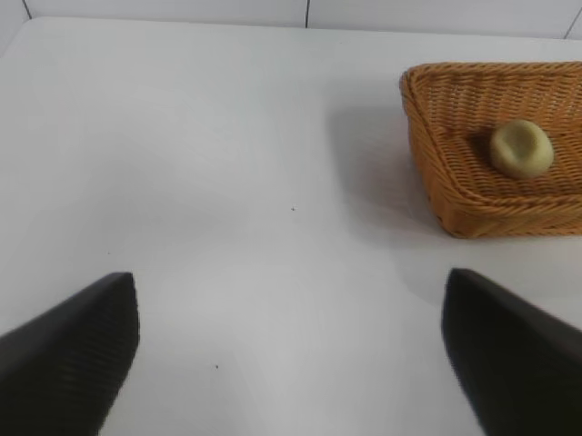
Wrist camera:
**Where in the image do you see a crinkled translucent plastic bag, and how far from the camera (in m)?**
Crinkled translucent plastic bag not found

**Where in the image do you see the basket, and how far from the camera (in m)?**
428,137, 0.428 metres

